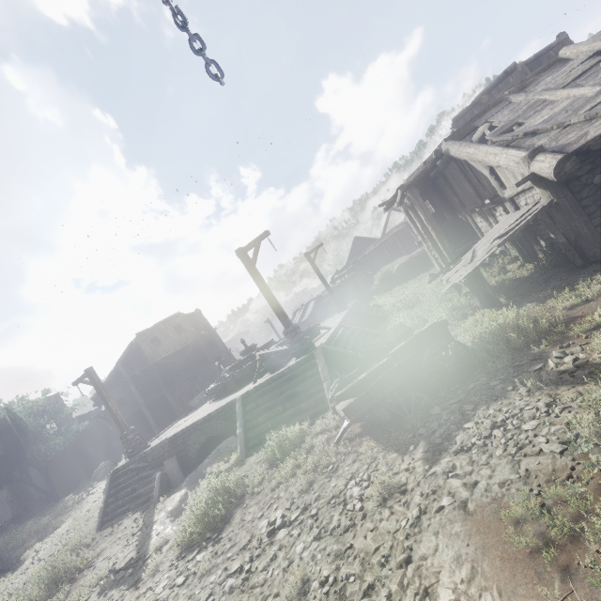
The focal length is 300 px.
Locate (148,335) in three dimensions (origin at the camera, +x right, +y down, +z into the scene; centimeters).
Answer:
(-1417, 329, 2808)

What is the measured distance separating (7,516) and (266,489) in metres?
58.9

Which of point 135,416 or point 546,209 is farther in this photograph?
point 135,416

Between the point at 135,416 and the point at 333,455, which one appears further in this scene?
the point at 135,416

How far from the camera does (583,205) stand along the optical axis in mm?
7715

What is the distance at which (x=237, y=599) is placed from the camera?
4.34m

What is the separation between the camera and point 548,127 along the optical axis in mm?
8352

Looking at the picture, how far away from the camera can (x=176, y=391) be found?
96.1 feet

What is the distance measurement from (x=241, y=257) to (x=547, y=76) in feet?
42.5

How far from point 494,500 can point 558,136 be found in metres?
9.34

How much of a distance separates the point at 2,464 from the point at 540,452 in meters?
38.3

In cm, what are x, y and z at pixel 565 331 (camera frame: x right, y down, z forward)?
(493, 57, 558)

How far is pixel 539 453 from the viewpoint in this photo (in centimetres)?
361

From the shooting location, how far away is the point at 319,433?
8023 mm

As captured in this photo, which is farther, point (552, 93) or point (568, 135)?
point (552, 93)

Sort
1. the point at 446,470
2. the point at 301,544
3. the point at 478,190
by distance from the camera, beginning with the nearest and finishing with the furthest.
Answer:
the point at 446,470 < the point at 301,544 < the point at 478,190

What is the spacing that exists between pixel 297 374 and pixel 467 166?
10430 millimetres

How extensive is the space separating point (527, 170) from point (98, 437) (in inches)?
1825

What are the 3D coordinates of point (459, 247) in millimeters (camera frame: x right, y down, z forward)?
(9096, -3032, 17172)

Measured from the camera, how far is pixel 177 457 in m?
12.6

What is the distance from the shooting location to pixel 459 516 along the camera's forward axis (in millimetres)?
3475

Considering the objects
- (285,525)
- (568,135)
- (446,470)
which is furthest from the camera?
(568,135)

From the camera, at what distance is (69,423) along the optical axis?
1310 inches
